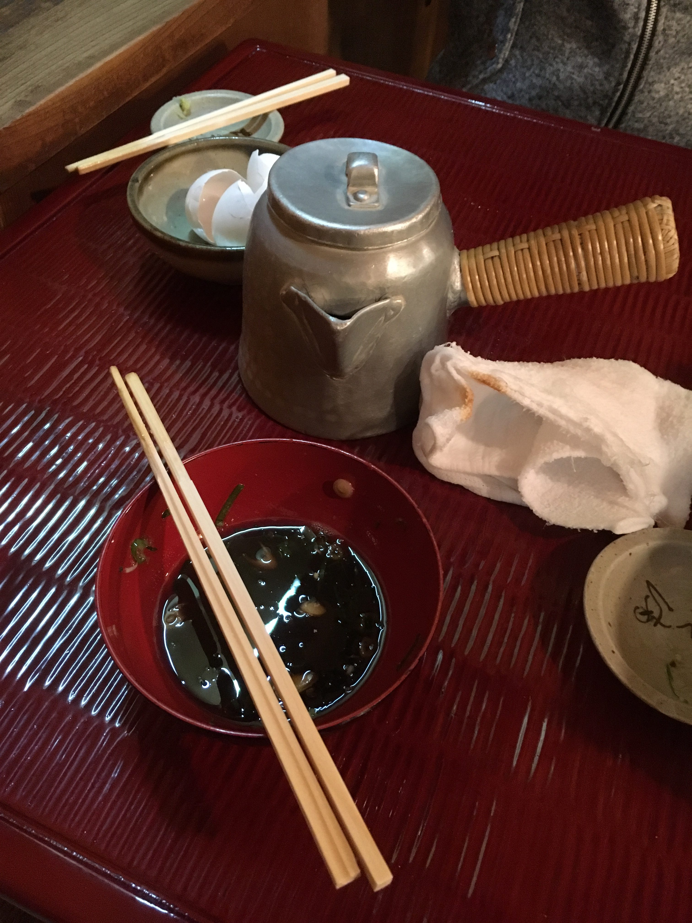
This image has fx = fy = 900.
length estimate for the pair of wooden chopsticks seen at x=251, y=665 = 0.201 m.
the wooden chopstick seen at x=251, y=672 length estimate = 0.194 m.
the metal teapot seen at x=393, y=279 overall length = 0.196 m.
